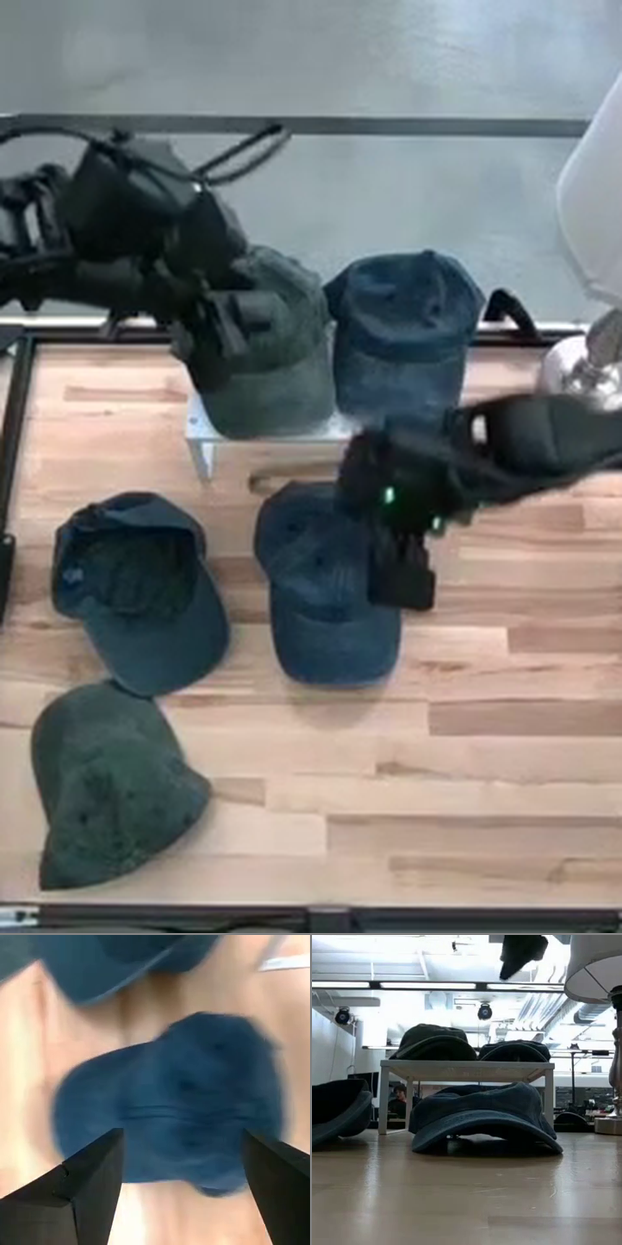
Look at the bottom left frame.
For the fingertips to be even with the blue cap seen at x=172, y=1103, the arm must advance 17 cm.
